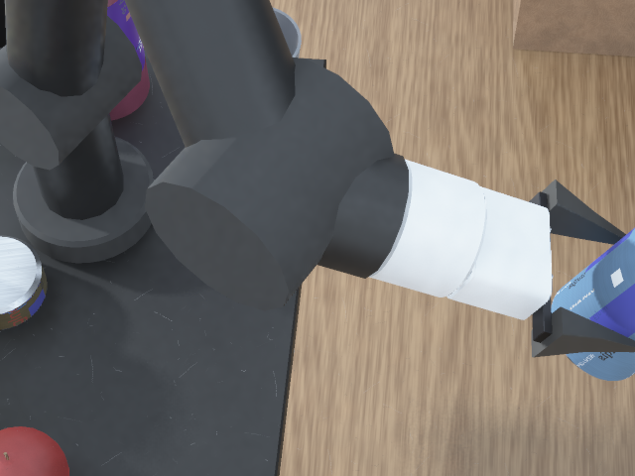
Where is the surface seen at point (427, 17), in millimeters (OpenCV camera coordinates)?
(188, -379, 2289)

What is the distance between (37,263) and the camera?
120.5 centimetres

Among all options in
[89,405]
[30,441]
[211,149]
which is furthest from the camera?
[89,405]

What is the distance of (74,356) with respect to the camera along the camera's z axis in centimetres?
119.1

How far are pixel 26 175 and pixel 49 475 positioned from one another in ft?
1.062

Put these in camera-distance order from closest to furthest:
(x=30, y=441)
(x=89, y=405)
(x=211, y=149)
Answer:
(x=211, y=149)
(x=30, y=441)
(x=89, y=405)

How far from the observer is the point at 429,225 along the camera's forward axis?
2.517 feet

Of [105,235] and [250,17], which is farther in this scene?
[105,235]

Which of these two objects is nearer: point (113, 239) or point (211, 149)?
point (211, 149)

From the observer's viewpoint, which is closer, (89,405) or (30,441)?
(30,441)

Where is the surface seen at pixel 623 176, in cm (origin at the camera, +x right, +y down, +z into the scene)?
(48.2, -9.8, 210.1)

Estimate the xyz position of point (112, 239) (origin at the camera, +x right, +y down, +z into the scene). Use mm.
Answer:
(-188, 1, 1222)

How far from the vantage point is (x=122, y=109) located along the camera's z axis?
1.330 m

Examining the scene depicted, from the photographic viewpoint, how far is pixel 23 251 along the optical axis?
3.972 feet

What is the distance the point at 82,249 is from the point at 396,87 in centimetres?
107.4

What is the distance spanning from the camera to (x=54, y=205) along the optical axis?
1.223 m

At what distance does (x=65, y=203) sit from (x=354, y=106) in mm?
523

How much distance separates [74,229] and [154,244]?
0.253 feet

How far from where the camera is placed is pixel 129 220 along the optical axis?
1.228 meters

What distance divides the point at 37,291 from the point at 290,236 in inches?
20.96

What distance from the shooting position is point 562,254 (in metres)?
2.021

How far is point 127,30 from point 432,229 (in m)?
0.578

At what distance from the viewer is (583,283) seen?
85.5 centimetres
